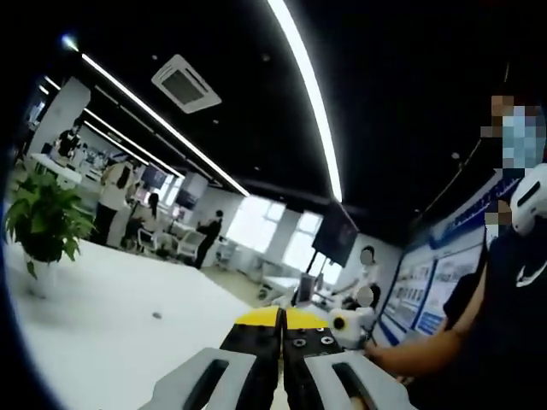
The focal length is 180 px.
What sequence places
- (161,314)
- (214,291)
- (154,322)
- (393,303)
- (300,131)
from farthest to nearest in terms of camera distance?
1. (393,303)
2. (300,131)
3. (214,291)
4. (161,314)
5. (154,322)

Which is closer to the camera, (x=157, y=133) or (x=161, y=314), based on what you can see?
(x=161, y=314)

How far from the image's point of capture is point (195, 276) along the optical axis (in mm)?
1151

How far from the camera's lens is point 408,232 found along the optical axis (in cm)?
382.7

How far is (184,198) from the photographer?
11.251ft

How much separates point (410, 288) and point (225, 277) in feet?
13.073

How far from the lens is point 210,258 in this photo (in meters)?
4.299

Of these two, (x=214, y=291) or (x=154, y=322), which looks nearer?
(x=154, y=322)

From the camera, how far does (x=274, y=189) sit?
481.9 centimetres

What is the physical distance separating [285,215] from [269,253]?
4.027ft

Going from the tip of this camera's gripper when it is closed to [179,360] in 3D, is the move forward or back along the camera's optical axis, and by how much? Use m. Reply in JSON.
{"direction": "forward", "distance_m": 0.216}

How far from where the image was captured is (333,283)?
14.001 feet

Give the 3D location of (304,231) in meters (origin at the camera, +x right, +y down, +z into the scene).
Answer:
(0.624, 0.237, 5.150)

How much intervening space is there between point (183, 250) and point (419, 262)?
4.369m

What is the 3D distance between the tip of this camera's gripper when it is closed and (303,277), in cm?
109.6

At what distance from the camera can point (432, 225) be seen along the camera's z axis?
8.367 ft

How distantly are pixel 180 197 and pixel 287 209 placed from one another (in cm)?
317.3

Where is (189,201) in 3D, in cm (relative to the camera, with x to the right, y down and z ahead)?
(-203.2, -48.9, 354.8)

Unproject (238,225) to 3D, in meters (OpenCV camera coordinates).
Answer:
(-1.409, 0.048, 5.709)

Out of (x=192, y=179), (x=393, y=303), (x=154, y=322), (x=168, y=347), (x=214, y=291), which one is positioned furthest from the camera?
(x=192, y=179)

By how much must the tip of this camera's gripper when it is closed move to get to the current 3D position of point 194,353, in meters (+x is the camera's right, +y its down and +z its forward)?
(-0.274, 0.355, 0.284)

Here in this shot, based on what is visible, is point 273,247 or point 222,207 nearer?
point 273,247

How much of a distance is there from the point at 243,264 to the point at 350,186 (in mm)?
3604

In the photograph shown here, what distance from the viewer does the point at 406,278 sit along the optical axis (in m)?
2.917

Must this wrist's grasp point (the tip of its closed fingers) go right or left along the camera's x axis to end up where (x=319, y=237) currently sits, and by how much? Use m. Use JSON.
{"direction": "right", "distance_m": 0.216}

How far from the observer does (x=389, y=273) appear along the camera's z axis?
3.904m

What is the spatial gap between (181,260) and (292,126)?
3.150 metres
